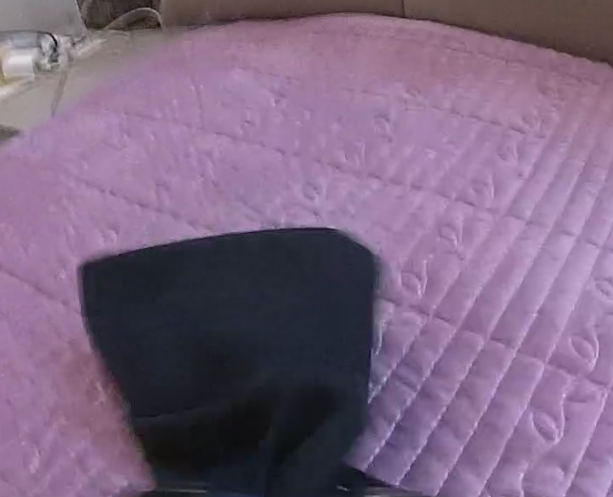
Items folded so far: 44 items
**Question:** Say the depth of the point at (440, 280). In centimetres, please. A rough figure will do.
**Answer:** About 22 cm.

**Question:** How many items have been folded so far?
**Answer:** 44 items

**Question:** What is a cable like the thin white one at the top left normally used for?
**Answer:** Carrying power or data

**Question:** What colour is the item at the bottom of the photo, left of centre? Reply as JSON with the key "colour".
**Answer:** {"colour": "dark navy"}

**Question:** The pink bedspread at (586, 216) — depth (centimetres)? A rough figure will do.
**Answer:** About 24 cm.

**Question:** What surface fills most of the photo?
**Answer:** Most of the photo is filled by a pink quilted bedspread.

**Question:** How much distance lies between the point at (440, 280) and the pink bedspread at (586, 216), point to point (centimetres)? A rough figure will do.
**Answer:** About 7 cm.

